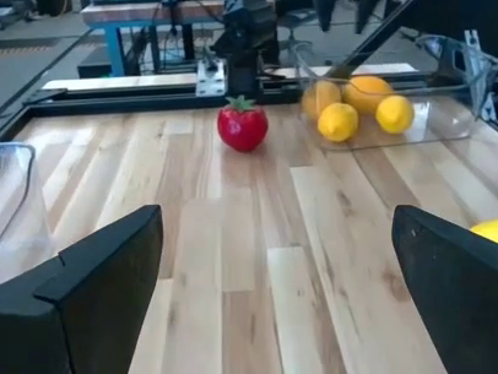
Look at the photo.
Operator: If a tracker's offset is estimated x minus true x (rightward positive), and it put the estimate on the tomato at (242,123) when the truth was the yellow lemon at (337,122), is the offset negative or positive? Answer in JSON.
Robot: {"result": "negative"}
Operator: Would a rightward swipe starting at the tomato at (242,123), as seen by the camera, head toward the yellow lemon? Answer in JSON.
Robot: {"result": "yes"}
